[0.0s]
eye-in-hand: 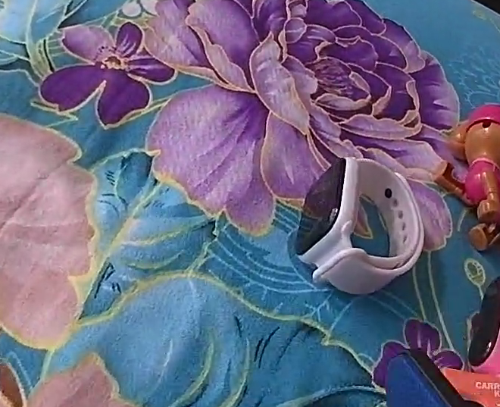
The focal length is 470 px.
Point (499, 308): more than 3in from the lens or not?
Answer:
Yes.
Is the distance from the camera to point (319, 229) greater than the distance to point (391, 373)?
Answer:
Yes.
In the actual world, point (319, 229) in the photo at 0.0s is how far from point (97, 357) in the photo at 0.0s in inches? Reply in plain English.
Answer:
~3.6in
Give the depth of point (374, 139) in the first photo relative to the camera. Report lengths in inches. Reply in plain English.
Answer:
Somewhere near 9.3in.
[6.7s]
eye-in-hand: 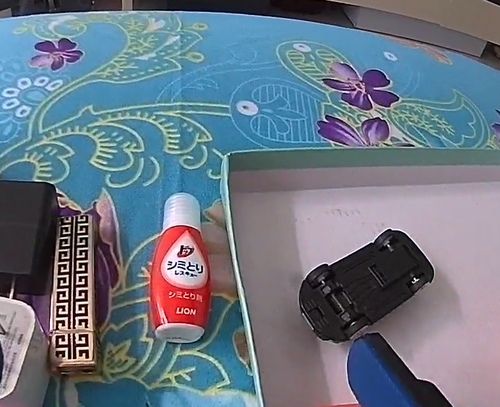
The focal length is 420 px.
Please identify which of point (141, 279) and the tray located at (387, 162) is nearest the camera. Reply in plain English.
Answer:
Looks like point (141, 279).
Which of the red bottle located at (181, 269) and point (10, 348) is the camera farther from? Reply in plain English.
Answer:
That's the red bottle located at (181, 269).
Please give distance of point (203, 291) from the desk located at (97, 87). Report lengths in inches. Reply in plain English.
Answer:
About 6.9in apart.
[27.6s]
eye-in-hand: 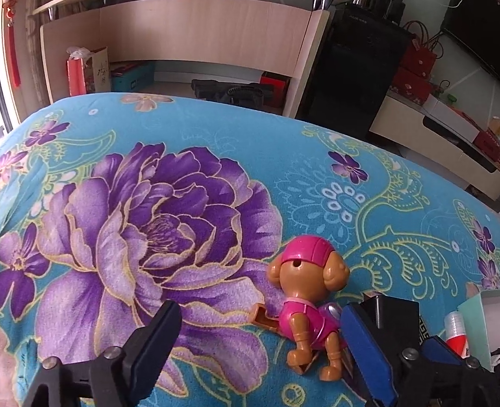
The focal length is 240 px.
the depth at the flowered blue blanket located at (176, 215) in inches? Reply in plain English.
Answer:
Close to 6.6in.
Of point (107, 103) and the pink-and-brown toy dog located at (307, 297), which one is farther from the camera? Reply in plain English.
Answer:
Point (107, 103) sits farther back.
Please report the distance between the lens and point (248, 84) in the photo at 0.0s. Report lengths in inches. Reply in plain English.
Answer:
About 9.3in.
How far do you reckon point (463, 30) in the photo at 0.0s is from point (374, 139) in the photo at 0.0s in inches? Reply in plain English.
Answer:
Roughly 6.7in in a straight line.
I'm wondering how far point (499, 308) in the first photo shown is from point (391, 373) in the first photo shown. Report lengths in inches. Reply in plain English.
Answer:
My estimate is 3.8in.
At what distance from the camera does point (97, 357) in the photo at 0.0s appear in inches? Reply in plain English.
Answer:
About 5.6in from the camera.
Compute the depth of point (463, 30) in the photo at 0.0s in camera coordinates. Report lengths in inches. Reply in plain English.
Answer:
I'd estimate 12.7in.
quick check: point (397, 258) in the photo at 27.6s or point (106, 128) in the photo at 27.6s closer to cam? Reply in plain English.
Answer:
Should be point (397, 258) in the photo at 27.6s.
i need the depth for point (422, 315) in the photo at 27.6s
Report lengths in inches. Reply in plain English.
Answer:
It's roughly 5.6in from the lens.
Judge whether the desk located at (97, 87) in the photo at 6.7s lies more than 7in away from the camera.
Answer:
Yes.
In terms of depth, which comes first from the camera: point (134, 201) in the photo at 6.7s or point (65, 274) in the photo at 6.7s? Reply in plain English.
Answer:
That's point (65, 274) in the photo at 6.7s.
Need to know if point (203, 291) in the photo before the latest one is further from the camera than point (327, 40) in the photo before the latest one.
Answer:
No.
